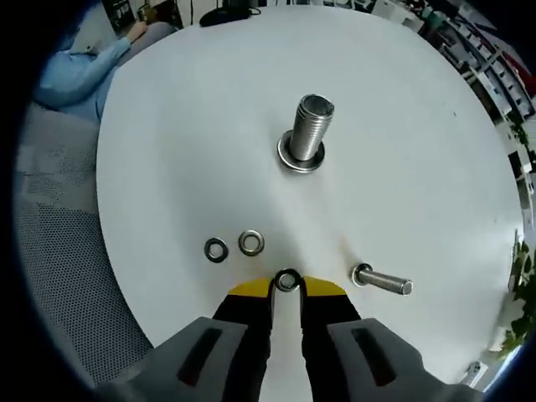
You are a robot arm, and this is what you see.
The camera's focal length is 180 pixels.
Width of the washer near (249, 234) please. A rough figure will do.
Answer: Somewhere near 2 cm.
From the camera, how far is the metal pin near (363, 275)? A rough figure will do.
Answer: Its depth is about 12 cm.
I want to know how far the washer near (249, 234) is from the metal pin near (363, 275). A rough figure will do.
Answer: approx 9 cm
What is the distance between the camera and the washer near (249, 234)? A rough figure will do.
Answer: Roughly 13 cm from the viewpoint.
